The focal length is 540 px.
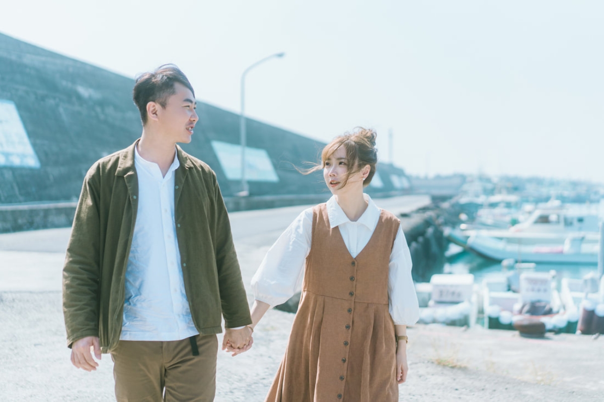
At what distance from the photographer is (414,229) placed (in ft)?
80.5

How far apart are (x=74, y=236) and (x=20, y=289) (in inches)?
179

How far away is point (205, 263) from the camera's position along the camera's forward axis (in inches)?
83.6

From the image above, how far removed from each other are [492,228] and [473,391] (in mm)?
42001

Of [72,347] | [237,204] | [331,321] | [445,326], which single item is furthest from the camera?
[237,204]

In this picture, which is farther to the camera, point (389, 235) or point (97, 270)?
point (389, 235)

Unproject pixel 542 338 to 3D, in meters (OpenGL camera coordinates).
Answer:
(3.68, -2.12, -8.28)

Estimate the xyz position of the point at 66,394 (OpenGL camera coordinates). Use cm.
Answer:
(-146, -120, -335)

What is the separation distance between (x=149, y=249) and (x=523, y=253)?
3421 cm

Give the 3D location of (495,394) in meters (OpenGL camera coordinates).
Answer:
(1.41, -1.41, -3.93)

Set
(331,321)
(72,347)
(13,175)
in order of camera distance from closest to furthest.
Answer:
1. (72,347)
2. (331,321)
3. (13,175)

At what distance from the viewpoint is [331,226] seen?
2.38m

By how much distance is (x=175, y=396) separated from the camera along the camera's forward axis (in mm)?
2086

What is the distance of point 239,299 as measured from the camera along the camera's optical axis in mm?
2270

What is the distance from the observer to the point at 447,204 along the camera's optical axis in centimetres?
6425

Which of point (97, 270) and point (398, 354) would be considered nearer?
point (97, 270)

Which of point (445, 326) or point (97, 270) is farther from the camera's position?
point (445, 326)

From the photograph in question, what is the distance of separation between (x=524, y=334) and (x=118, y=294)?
315 inches

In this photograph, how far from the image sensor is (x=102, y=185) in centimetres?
202

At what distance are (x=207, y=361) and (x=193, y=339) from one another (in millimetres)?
122

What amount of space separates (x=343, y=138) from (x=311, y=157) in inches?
1721

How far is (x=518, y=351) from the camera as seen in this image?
22.8 ft

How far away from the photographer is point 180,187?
210 cm
